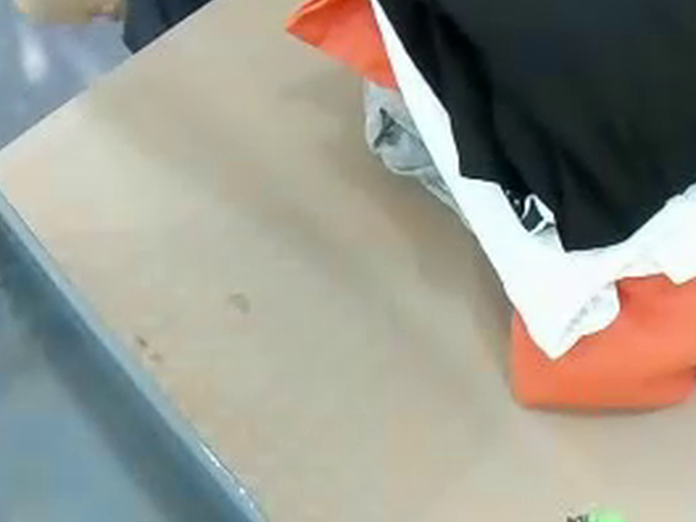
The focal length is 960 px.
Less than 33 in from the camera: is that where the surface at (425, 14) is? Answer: Yes
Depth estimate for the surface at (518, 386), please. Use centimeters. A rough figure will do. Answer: About 46 cm
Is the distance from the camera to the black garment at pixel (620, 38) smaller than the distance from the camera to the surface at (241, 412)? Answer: Yes
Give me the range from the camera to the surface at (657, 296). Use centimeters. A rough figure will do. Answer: About 42 cm
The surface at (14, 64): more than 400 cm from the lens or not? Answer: No
